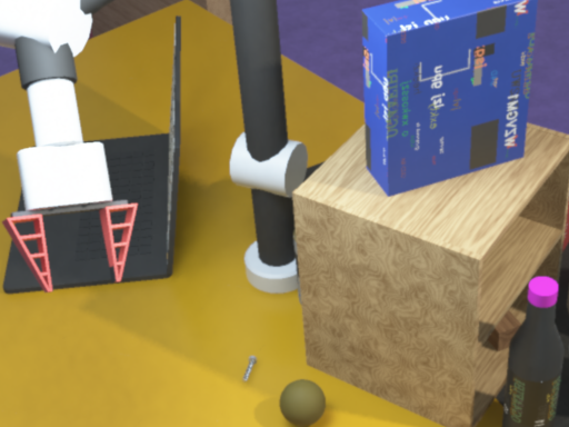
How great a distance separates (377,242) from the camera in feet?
3.864

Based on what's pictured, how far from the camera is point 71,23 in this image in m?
1.077

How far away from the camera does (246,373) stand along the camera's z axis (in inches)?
54.09

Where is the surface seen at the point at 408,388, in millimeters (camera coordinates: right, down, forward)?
(149, 211, 1292)

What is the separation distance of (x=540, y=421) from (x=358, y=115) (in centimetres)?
74.6

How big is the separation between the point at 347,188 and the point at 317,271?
11.6 cm

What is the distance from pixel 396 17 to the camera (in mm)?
1094

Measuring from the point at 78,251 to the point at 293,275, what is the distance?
1.091 ft

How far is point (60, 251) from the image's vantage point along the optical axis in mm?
1584

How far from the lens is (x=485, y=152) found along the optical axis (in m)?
1.207

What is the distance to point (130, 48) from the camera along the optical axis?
2.065 metres

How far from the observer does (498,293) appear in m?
1.259

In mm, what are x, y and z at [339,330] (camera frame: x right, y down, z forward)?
(67, 143, 1306)

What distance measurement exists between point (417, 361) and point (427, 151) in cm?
25.3

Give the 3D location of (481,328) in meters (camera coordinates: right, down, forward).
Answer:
(0.223, 0.130, 1.216)

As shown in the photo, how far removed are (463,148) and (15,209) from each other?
2.628 ft

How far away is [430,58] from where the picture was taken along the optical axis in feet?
3.619
